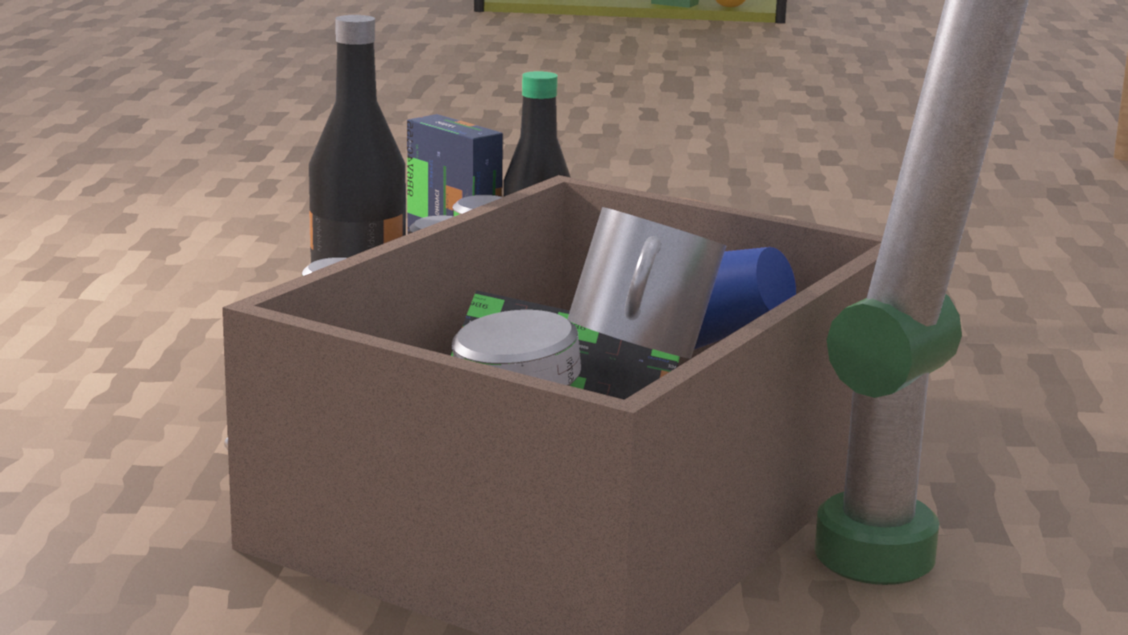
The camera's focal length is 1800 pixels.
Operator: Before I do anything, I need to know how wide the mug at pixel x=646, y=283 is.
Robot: My estimate is 9 cm.
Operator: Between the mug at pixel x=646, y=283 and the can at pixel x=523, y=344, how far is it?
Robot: roughly 10 cm
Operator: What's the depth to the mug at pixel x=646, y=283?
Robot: Depth: 116 cm.
